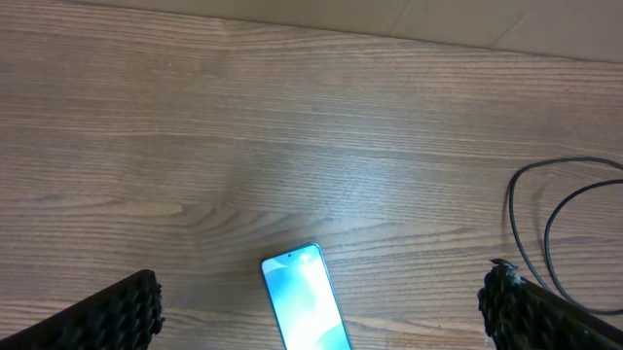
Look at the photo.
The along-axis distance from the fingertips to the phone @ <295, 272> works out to 223mm.
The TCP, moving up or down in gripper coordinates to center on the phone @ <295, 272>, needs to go 203mm down.
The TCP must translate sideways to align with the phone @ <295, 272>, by 21mm left.
